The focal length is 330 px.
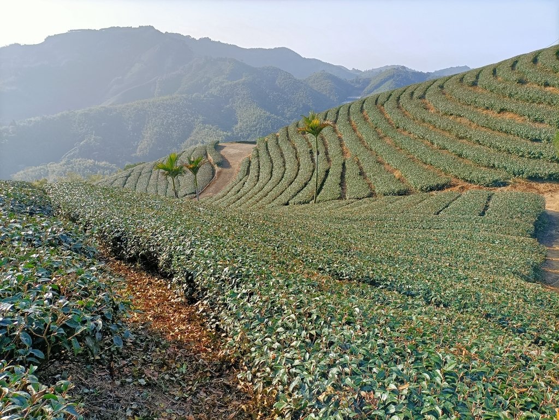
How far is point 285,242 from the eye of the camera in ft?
26.6

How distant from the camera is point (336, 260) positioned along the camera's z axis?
295 inches

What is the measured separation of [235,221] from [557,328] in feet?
24.0

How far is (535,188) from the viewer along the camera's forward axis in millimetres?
21656

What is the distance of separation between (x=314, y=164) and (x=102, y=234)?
2763 centimetres

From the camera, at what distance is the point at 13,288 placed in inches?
128

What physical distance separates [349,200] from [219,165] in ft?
74.1

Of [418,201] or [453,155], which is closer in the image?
[418,201]

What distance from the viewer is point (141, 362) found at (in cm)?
410

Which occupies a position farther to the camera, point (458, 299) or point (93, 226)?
point (93, 226)

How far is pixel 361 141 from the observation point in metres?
34.5

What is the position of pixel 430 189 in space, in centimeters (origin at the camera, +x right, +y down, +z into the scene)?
(1109, -150, 2416)

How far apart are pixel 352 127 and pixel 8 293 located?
3832 centimetres

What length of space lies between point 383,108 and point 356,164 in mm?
12707

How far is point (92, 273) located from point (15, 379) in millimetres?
2055

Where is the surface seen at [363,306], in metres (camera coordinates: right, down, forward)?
(1.09, 1.24, 4.26)

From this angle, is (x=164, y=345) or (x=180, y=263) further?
(x=180, y=263)

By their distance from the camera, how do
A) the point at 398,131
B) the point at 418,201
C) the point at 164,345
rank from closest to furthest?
the point at 164,345 < the point at 418,201 < the point at 398,131

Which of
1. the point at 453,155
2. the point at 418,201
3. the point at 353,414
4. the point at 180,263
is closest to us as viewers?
the point at 353,414

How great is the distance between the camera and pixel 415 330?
12.4 ft

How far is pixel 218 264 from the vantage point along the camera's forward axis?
5266mm

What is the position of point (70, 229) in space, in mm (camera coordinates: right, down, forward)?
(-3785, 360, 5965)

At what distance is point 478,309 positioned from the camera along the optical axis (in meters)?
6.23
